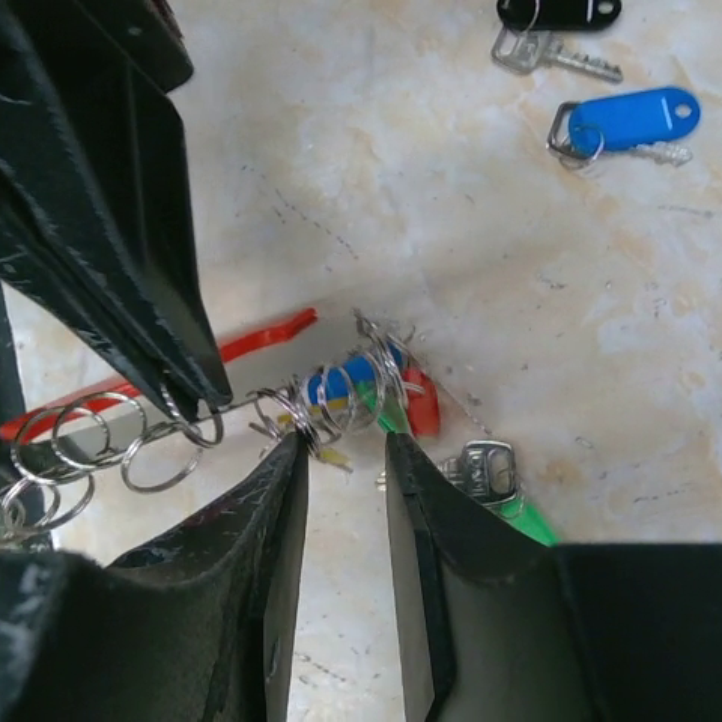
> Which side edge of the image, right or left, would the blue tag @ (617, 124) reach if pushed sideways along the longest route out?
left
> To bring the blue tag @ (617, 124) to the middle of the view, should the viewport pan left or right?
right
